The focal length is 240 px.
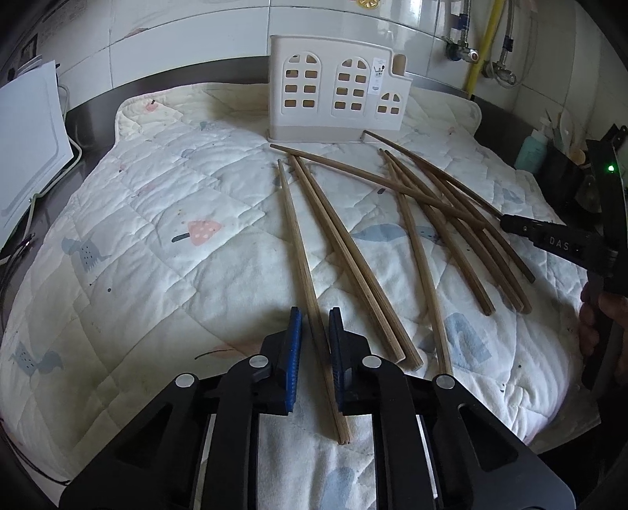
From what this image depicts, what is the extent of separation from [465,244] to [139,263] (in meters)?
0.256

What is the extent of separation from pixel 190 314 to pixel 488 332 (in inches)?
7.28

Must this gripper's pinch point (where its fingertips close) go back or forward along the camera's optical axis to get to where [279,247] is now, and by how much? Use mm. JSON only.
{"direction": "forward", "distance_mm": 30}

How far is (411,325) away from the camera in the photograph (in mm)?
129

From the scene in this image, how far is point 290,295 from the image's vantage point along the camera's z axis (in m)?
0.136

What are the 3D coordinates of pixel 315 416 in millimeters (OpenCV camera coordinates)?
(0, 74, 92)

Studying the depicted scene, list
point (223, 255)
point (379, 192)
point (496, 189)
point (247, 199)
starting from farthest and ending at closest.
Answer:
point (496, 189)
point (379, 192)
point (247, 199)
point (223, 255)

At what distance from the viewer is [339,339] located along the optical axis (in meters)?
0.092

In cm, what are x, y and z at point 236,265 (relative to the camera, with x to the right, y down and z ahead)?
(-5.0, 0.7, 14.6)

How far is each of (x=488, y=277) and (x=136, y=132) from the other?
1.828 feet

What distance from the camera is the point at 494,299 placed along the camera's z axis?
0.467ft

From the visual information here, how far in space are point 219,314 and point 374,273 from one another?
0.320 ft

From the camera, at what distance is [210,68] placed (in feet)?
0.985

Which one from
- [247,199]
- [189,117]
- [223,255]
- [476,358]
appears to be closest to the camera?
[476,358]

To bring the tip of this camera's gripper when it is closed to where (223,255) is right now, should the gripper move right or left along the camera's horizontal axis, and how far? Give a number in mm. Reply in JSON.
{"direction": "left", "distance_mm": 61}

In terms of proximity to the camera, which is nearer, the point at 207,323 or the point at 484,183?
the point at 207,323

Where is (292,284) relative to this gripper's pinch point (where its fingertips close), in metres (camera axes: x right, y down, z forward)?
(-0.014, -0.017, 0.010)

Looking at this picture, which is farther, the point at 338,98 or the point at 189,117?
the point at 189,117

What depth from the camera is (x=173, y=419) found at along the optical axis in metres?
0.047

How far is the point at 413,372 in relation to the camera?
10.9 cm

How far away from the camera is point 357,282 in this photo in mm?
142

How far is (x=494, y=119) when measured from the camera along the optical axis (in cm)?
42.9

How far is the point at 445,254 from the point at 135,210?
0.272 meters

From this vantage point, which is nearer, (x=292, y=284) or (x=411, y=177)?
(x=292, y=284)

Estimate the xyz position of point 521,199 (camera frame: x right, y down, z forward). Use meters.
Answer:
(0.316, -0.084, 0.266)

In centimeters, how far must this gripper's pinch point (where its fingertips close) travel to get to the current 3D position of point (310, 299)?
1.0

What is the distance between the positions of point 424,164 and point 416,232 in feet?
0.461
